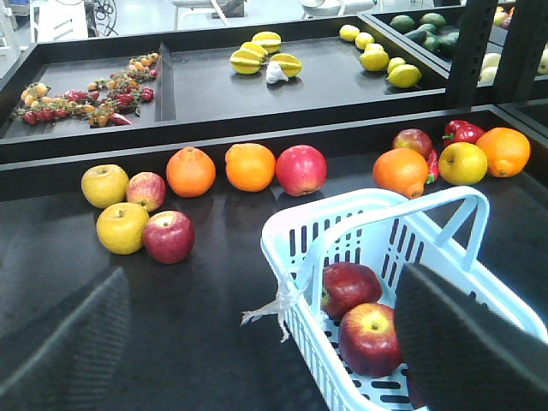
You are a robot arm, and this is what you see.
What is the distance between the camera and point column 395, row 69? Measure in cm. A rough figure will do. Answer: 117cm.
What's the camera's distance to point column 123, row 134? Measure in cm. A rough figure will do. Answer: 89cm.
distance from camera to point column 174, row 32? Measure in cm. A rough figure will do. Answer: 145cm.
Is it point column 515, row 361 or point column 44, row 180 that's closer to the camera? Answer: Point column 515, row 361.
